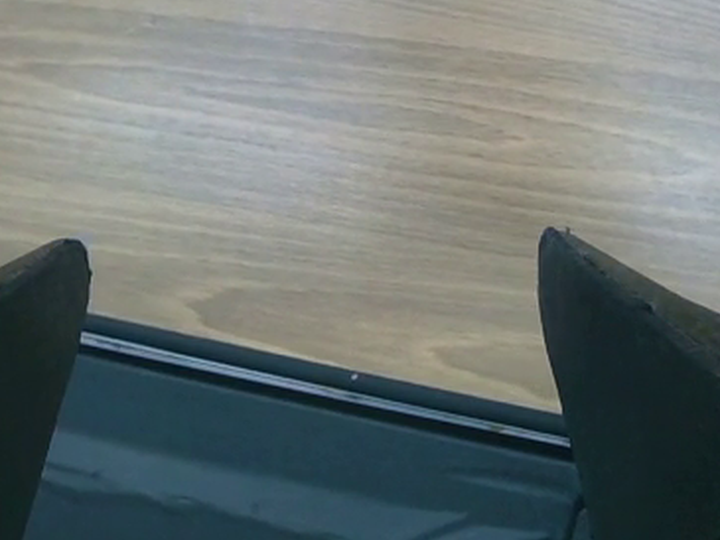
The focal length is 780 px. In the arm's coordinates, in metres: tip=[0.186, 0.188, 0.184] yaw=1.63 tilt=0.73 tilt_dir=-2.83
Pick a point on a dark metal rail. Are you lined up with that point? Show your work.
Dark metal rail: pixel (296, 367)
Where the gripper would land if lowered vertically: (414, 133)
Offset right in the picture: about -0.052 m
Offset up in the picture: about -0.105 m
Picture right, in the arm's axes = (cos(yaw), sin(yaw)) = (cos(1.63), sin(1.63)) = (-0.059, 0.998)
Picture up, in the arm's axes = (-sin(yaw), cos(yaw)) = (-0.998, -0.059)
Move = offset right * picture right + offset up * picture up = -0.052 * (-0.059, 0.998) + (-0.105) * (-0.998, -0.059) = (0.108, -0.046) m
Goal = tip + move = (0.186, 0.188) + (0.108, -0.046) = (0.294, 0.142) m
Length of the move = sqrt(0.108^2 + (-0.046)^2) = 0.117 m
Lined up (within 0.02 m)? 0.117 >= 0.02, so no
